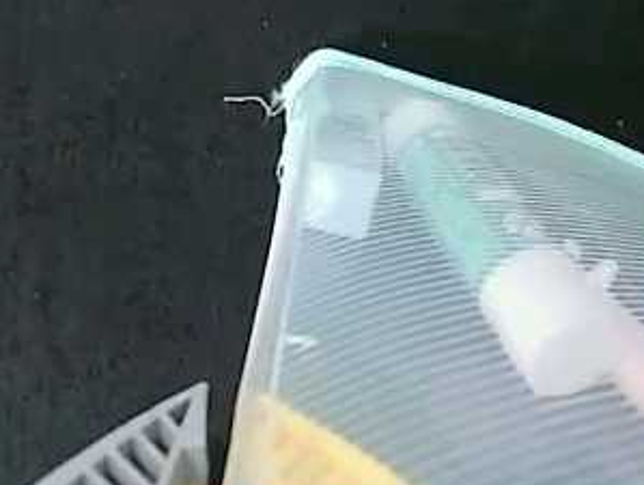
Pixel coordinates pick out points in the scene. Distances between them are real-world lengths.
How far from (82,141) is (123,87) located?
1.8 centimetres

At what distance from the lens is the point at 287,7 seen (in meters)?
0.26

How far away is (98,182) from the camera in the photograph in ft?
0.86

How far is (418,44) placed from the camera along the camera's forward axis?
0.27 metres

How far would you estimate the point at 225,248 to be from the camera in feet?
0.88

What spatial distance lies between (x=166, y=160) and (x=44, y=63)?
0.04 metres

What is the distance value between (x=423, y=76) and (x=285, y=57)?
0.123ft

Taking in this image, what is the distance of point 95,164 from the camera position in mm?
263

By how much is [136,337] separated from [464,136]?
0.341ft

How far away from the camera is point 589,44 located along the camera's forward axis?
270 mm

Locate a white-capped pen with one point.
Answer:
(552,320)

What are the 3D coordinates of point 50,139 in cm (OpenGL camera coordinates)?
(-7.3, 2.8, -26.1)

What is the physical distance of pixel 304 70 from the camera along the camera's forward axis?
10.32 inches

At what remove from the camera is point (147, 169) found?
264 millimetres

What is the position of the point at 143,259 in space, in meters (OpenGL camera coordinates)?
(-0.049, -0.005, -0.267)
